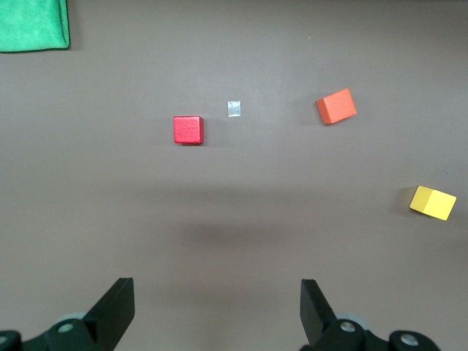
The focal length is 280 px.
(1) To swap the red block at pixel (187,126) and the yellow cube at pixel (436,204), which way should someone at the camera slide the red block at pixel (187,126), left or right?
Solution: right
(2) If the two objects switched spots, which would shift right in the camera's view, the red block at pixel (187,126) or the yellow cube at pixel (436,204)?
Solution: the red block
